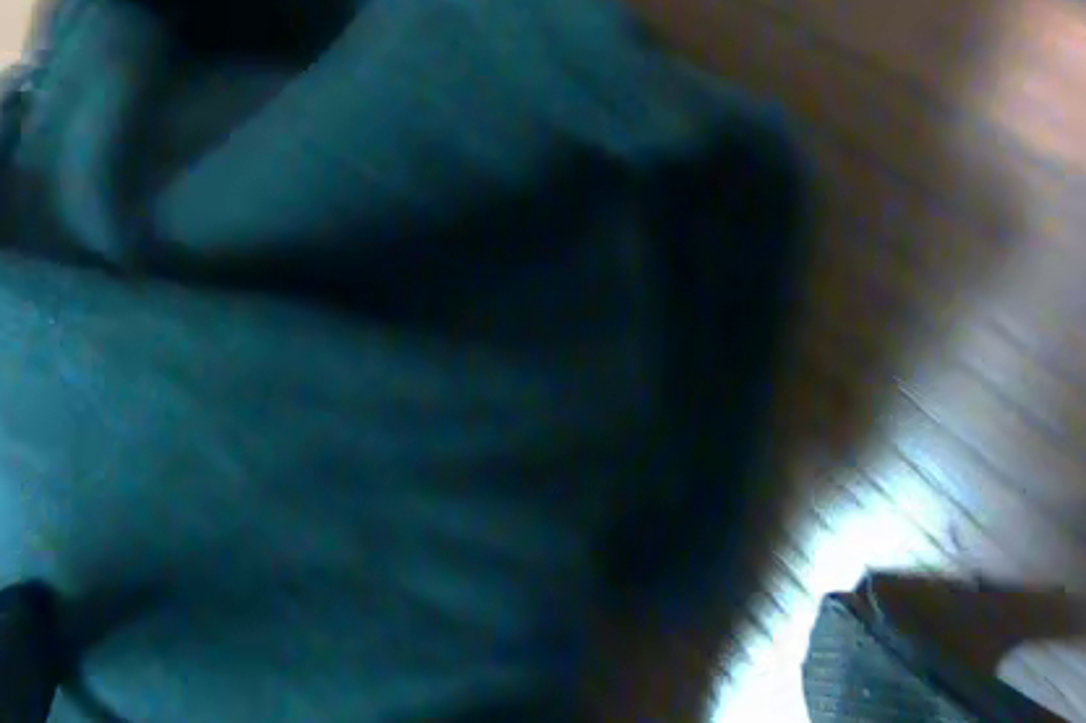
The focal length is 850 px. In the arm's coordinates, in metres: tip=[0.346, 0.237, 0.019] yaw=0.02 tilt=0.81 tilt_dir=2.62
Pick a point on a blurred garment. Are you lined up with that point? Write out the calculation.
Blurred garment: at (309, 405)
Where the gripper would land if it went straight down: (429, 659)
Offset right in the picture ≈ -0.007 m
Offset up in the picture ≈ 0.028 m
Picture right, in the arm's axes = (cos(yaw), sin(yaw)) = (cos(0.02), sin(0.02)) = (1.000, 0.020)
Picture up, in the arm's axes = (-sin(yaw), cos(yaw)) = (-0.020, 1.000)
Move = offset right * picture right + offset up * picture up = -0.007 * (1.000, 0.020) + 0.028 * (-0.020, 1.000) = (-0.008, 0.028) m
Target = tip + move = (0.346, 0.237) + (-0.008, 0.028) = (0.338, 0.265) m
Length of the move = sqrt((-0.008)^2 + 0.028^2) = 0.029 m
Lined up (within 0.02 m)? 0.029 >= 0.02, so no
